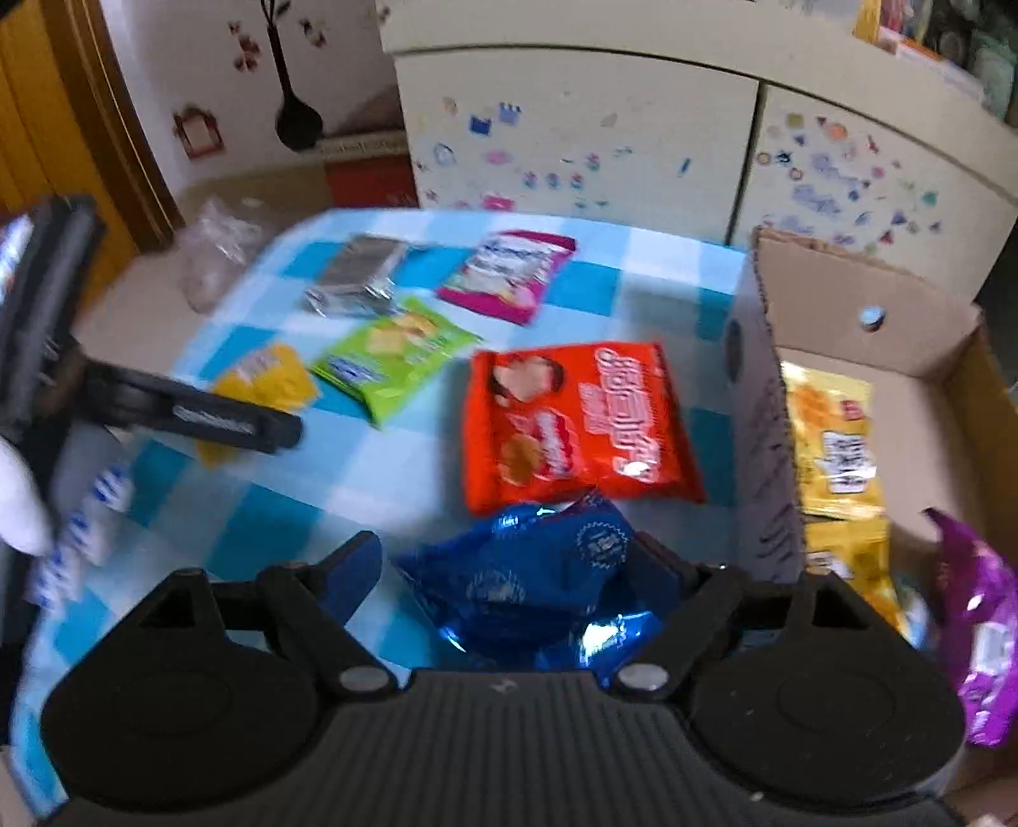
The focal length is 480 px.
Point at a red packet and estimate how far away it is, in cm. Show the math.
Location: (573, 420)
Endpoints: (462, 433), (681, 420)
Size in the image = sqrt((681 - 462)^2 + (433 - 420)^2) = 219 px
Physical size: about 10.1 cm
Distance = focal length * physical size / size in the image = 480 * 10.1 / 219 = 22.1 cm
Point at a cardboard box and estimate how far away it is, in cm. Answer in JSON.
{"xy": [761, 408], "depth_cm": 18.3}
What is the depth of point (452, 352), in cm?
26.0
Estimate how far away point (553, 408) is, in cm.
21.2
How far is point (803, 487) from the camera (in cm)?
18.5
